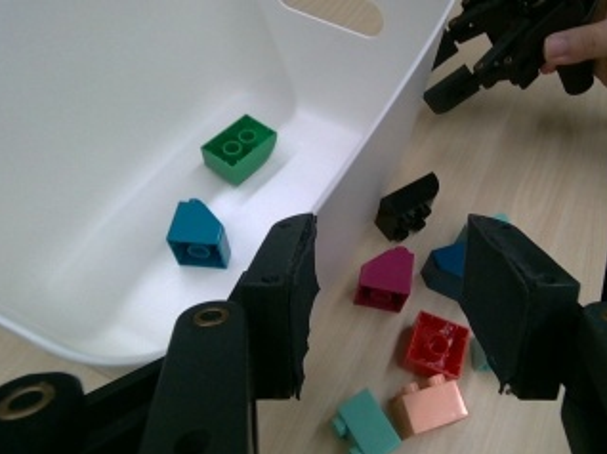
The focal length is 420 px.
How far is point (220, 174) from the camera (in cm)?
30.8
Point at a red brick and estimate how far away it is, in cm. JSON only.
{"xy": [434, 344], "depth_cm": 25.1}
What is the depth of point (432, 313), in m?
0.251
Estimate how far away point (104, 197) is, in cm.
27.9
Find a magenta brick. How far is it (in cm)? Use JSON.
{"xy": [386, 281], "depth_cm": 25.1}
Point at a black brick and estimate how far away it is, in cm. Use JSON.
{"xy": [407, 203], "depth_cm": 28.4}
